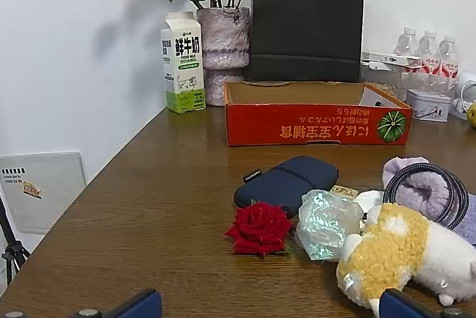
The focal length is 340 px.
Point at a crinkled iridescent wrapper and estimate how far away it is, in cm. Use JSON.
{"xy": [324, 222], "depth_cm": 28.0}
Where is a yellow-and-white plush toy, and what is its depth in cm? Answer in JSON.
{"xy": [405, 259], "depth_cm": 24.3}
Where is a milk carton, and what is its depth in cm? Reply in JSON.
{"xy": [182, 63], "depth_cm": 68.3}
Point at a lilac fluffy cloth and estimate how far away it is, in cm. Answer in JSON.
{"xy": [424, 186], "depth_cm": 33.2}
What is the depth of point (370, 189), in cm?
43.4
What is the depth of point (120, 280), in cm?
27.8
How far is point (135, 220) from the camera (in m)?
0.36
